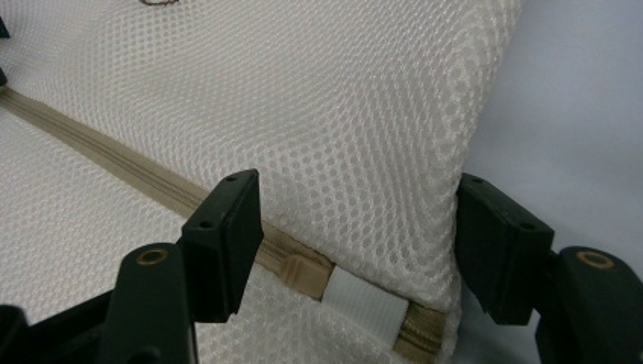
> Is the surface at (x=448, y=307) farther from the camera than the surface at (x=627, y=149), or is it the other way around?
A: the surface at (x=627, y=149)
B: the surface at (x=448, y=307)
A: the surface at (x=627, y=149)
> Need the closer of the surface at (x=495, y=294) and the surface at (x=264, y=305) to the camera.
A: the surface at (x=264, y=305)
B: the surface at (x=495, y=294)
B: the surface at (x=495, y=294)
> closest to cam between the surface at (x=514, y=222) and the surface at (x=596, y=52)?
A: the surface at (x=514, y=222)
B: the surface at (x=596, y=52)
A: the surface at (x=514, y=222)
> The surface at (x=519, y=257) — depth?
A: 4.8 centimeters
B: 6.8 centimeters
B: 6.8 centimeters
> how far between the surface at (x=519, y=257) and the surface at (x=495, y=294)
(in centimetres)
1.0 centimeters.
